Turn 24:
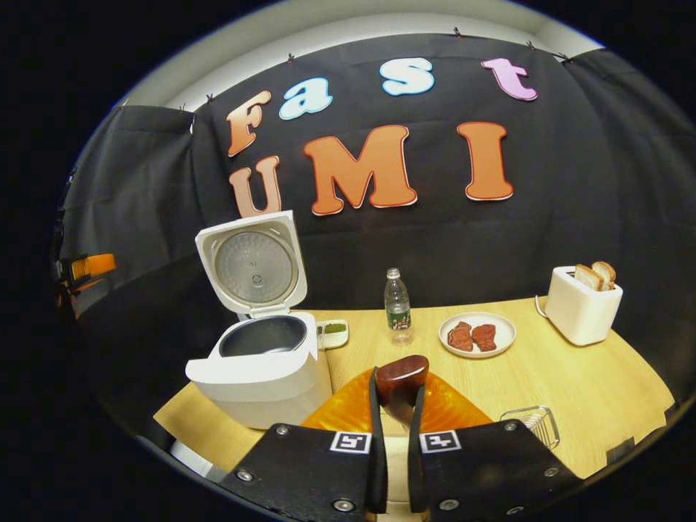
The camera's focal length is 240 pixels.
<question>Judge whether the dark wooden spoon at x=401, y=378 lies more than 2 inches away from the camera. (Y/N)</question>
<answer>Y</answer>
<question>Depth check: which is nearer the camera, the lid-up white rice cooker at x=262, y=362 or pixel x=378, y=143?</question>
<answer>Going with the lid-up white rice cooker at x=262, y=362.</answer>
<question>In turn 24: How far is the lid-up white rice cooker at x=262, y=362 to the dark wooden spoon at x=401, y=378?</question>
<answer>About 10.3 inches, straight-line.</answer>
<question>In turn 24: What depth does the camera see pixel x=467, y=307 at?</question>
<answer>It's about 26.8 inches away.</answer>
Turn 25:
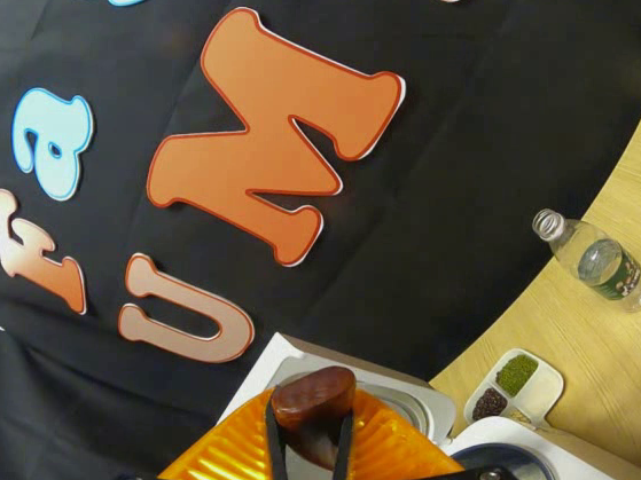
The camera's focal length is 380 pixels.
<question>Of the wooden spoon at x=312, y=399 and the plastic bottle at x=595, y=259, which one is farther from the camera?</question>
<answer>The plastic bottle, by depth.</answer>
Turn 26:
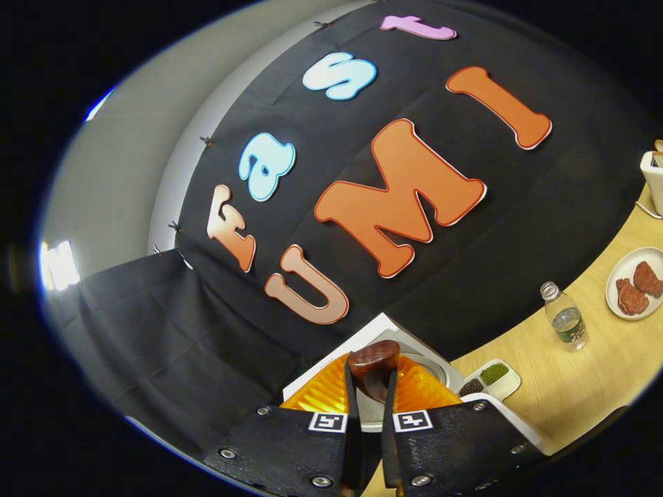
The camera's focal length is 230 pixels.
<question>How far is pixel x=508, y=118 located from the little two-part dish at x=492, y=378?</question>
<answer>They're about 29.1 inches apart.</answer>
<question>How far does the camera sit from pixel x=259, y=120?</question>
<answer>It's 24.2 inches away.</answer>
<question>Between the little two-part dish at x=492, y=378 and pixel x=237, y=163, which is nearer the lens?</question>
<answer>The little two-part dish at x=492, y=378, it seems.</answer>
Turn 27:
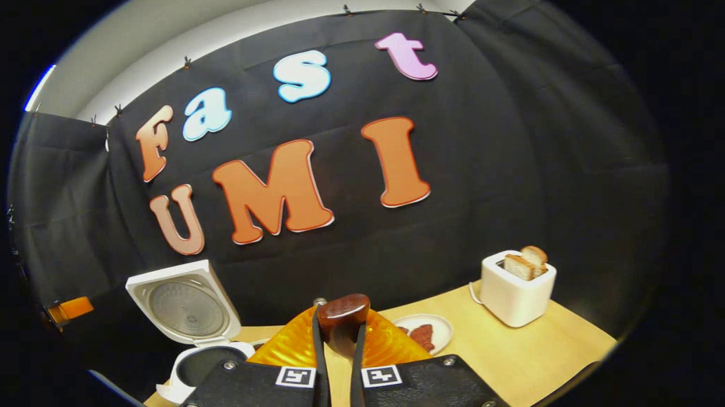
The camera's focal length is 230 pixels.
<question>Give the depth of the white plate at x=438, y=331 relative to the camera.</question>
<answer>Somewhere near 18.7 inches.</answer>
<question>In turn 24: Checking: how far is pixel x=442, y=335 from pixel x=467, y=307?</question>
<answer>My estimate is 8.5 inches.</answer>
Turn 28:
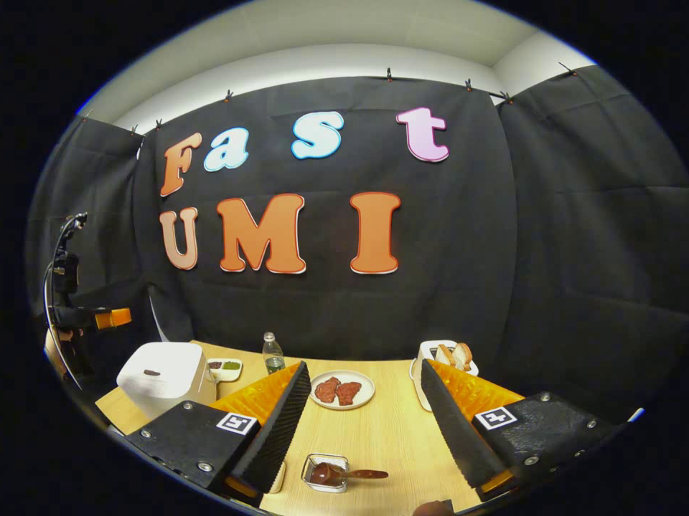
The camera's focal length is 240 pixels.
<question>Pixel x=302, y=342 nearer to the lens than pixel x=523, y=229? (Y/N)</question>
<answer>N</answer>
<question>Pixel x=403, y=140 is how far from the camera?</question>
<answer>Maybe 27.5 inches.</answer>
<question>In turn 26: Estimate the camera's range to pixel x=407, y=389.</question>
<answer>About 3.3 inches from the camera.</answer>
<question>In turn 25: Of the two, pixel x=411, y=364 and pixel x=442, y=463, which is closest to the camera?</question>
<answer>Pixel x=442, y=463 is closer.</answer>
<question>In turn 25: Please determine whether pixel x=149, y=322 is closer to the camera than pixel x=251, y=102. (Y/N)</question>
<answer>N</answer>
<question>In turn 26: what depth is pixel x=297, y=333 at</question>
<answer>The depth is 28.9 inches.</answer>
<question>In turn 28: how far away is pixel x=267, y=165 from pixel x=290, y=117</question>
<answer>I'd say 9.6 inches.</answer>
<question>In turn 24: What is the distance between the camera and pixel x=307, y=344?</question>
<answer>Somewhere near 15.5 inches.</answer>
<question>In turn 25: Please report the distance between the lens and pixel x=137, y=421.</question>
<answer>I'd say 30.6 inches.</answer>
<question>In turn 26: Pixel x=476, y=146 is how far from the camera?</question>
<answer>Roughly 14.8 inches.</answer>
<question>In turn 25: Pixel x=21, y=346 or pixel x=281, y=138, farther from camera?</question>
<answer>Pixel x=21, y=346, I'd say.</answer>
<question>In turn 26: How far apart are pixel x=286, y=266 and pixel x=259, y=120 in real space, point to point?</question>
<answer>23.0 inches or so.</answer>
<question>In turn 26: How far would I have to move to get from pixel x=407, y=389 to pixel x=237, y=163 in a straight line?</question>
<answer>The distance is about 33.5 inches.</answer>
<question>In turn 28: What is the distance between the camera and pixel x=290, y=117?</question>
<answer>Its depth is about 28.6 inches.</answer>
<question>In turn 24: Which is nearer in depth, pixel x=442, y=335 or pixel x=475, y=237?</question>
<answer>Pixel x=442, y=335 is in front.</answer>
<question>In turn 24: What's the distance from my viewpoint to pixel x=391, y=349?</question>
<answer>Close to 21.8 inches.</answer>
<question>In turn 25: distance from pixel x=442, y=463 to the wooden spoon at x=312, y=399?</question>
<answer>About 2.0 inches.</answer>
